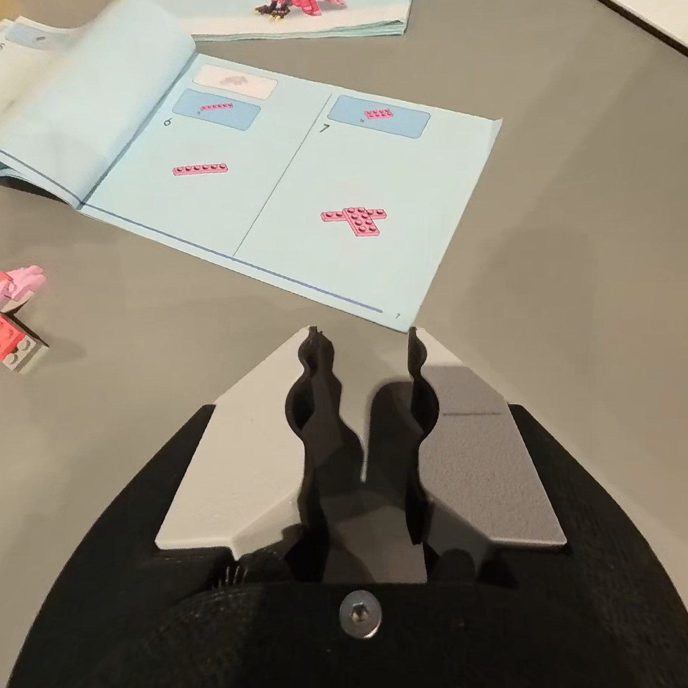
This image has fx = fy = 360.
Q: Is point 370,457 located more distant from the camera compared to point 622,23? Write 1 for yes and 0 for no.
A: 0
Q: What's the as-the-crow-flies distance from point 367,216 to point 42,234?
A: around 18.2 cm
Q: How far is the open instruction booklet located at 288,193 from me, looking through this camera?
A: around 19.5 cm
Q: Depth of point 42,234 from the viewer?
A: around 21.6 cm
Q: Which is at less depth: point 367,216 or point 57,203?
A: point 367,216
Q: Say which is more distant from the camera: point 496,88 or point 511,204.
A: point 496,88
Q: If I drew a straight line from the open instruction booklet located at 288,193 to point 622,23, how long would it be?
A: around 20.4 cm
